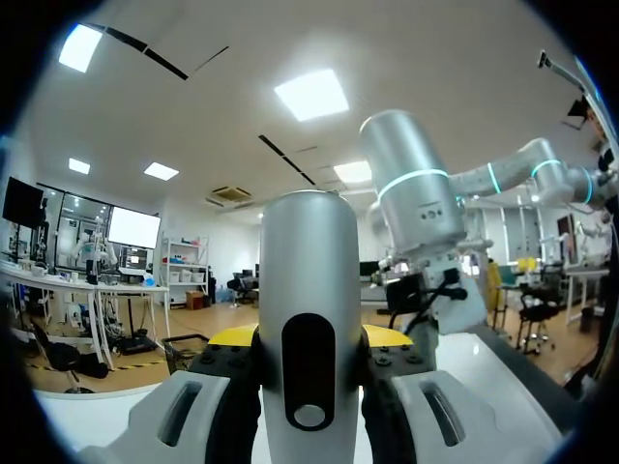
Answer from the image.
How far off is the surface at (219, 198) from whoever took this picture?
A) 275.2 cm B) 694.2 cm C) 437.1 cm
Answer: C) 437.1 cm
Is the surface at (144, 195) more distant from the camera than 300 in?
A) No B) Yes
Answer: A) No
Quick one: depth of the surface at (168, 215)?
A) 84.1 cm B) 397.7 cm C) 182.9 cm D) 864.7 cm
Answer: B) 397.7 cm
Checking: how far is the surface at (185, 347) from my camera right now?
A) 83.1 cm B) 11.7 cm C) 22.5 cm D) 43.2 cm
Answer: C) 22.5 cm
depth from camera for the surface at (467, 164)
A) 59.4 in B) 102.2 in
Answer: B) 102.2 in
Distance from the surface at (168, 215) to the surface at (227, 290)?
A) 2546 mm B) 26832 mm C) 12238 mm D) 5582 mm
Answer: A) 2546 mm
